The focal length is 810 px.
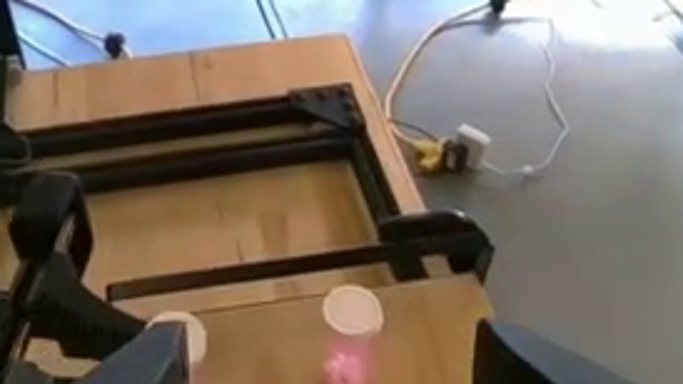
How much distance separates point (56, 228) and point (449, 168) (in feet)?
5.46

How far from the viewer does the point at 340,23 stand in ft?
7.80

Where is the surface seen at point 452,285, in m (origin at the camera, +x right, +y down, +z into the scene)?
(0.059, 0.051, 0.444)

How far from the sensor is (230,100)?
76.0 centimetres

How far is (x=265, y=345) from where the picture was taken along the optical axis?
41.1 centimetres

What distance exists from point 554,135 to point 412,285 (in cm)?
173.4

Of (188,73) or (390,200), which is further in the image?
(188,73)

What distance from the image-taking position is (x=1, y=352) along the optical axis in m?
0.35

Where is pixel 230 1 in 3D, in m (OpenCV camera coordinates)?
(-0.337, -0.570, 2.419)

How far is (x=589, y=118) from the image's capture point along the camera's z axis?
2147 millimetres

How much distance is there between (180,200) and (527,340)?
1.994 feet

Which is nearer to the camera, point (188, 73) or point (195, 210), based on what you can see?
point (195, 210)

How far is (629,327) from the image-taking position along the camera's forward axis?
1692 millimetres

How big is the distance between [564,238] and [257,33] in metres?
1.03

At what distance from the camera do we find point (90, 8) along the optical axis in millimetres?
2340

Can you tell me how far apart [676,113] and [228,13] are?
1254mm

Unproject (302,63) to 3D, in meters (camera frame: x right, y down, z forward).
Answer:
(-0.041, -0.128, 0.813)

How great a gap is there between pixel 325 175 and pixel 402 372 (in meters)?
0.33

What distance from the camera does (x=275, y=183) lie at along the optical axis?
2.320 ft

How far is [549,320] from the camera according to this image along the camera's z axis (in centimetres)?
169.6
